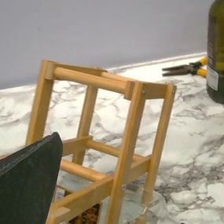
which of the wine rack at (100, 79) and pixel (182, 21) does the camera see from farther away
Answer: pixel (182, 21)
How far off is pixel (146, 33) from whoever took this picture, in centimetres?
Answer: 67.4 centimetres
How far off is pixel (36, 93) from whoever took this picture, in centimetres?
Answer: 37.8 centimetres
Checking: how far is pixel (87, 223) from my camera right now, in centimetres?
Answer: 39.4 centimetres
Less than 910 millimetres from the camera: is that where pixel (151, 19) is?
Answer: yes
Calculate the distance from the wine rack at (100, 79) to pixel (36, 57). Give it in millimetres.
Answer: 406 millimetres
